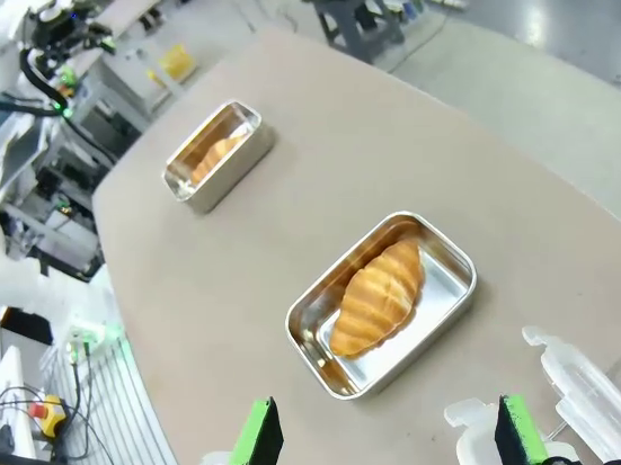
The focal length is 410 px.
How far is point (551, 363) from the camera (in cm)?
23.2
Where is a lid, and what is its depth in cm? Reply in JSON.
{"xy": [596, 410], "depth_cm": 19.9}
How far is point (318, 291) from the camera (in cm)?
43.2
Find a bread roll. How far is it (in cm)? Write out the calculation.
Position in the image: (380, 293)
Edge pixels: (329, 343), (419, 261)
Span in the image = √((419 - 329)² + (343 - 261)²) = 122 px
Actual span ≈ 12.9 cm
Distance from the camera = focal length × actual span / span in the image = 410 × 12.9 / 122 = 43.4 cm
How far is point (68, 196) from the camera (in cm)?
177.0
